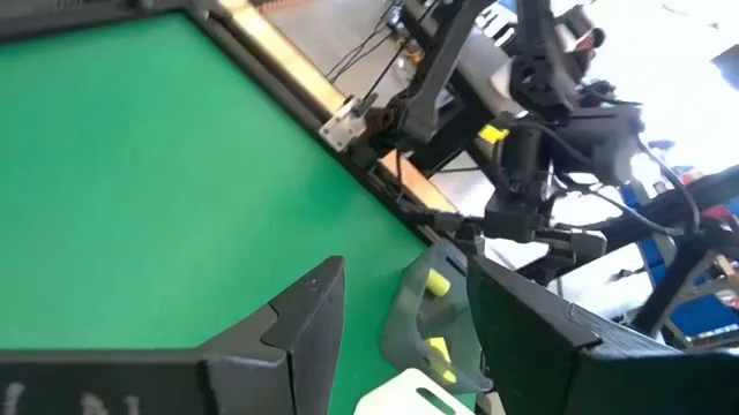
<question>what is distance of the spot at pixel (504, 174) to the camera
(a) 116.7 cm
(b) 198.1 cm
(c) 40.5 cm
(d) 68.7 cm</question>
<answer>(c) 40.5 cm</answer>
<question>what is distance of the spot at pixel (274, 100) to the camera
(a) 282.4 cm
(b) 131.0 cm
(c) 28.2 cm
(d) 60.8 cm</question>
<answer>(d) 60.8 cm</answer>
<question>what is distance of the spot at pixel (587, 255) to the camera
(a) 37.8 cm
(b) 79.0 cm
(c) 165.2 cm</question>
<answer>(a) 37.8 cm</answer>
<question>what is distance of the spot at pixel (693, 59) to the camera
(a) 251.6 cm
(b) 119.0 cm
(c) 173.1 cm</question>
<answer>(a) 251.6 cm</answer>
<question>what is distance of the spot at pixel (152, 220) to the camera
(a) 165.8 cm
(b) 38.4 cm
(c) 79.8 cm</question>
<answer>(b) 38.4 cm</answer>
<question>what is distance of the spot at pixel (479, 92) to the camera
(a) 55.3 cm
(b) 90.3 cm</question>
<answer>(b) 90.3 cm</answer>
